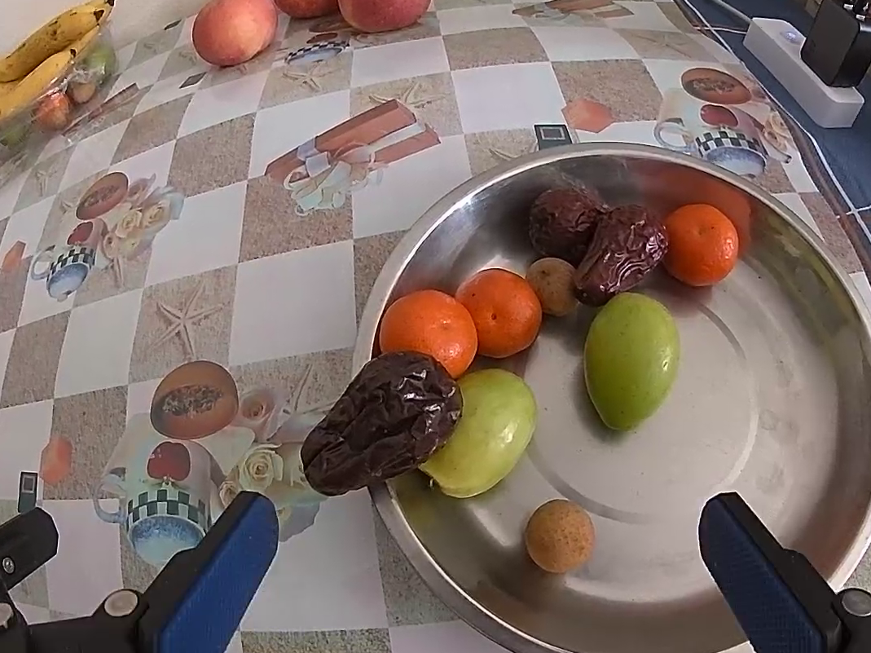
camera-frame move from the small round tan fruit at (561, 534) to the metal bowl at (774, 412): 10.7 cm right, 3.7 cm up and 3.5 cm forward
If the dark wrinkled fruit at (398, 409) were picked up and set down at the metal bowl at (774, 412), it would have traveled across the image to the right.
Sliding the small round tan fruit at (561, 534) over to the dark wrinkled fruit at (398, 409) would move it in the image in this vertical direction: up.
